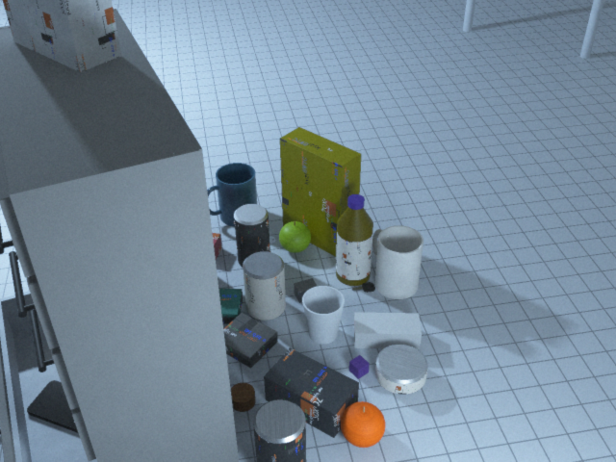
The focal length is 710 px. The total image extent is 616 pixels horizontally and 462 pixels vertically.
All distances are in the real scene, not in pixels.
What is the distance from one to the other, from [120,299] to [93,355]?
0.085 m

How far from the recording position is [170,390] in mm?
902

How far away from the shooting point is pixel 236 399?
3.694 ft

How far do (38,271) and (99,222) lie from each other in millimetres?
82

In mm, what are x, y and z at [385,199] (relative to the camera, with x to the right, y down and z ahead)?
(173, -70, 1589)

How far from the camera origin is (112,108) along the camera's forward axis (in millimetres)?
787

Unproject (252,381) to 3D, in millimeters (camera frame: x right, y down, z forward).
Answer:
(-93, 253, 1184)

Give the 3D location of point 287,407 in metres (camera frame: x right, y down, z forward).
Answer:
(-0.030, 0.252, 1.008)

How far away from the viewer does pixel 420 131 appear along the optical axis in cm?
182.2

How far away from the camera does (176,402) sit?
920mm

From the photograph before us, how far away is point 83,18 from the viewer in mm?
830

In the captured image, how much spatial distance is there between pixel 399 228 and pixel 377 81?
0.832 m

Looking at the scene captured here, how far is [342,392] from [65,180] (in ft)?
1.923

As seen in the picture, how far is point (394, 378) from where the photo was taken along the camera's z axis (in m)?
1.144

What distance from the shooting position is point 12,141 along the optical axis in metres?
0.734

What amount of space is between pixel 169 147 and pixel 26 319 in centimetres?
69.2

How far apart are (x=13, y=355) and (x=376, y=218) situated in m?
0.773

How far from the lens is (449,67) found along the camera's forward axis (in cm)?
210.9
